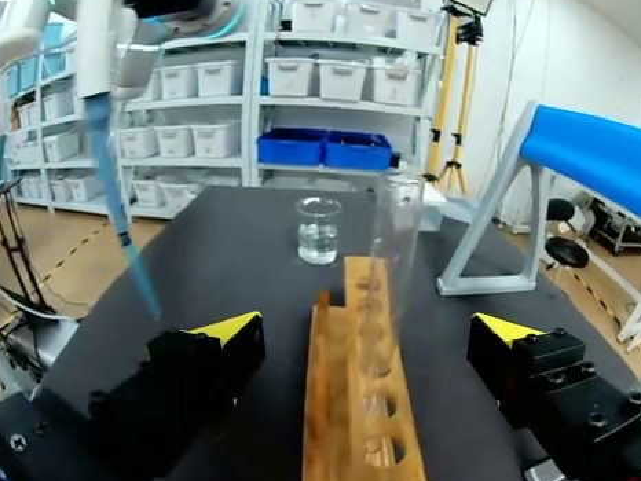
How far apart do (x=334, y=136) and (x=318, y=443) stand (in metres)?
2.172

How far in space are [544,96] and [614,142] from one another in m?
2.803

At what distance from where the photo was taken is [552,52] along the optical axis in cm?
163.0

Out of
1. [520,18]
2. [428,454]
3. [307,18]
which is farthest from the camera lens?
[520,18]

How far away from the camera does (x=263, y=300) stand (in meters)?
0.356

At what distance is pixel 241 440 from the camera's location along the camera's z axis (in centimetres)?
19.2

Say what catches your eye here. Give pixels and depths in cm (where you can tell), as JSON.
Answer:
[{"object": "blue roll", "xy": [640, 177]}, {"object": "rack", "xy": [356, 445], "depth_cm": 12.4}, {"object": "clear test tube", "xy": [396, 226]}, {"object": "beaker", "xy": [318, 228]}]

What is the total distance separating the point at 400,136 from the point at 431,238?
6.349 ft

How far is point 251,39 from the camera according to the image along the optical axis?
4.716ft

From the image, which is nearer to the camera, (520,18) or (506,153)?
(506,153)

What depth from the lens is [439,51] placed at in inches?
53.84

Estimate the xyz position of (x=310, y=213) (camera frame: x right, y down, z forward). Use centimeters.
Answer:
(-1.5, -3.9, 42.9)

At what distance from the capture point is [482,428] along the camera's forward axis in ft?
0.619

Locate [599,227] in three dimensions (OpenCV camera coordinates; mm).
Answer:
(2898, -60, 2004)

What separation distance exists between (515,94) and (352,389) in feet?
9.112

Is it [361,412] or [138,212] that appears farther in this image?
[138,212]

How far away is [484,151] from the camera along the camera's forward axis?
2.168 meters

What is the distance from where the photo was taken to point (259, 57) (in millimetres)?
1498
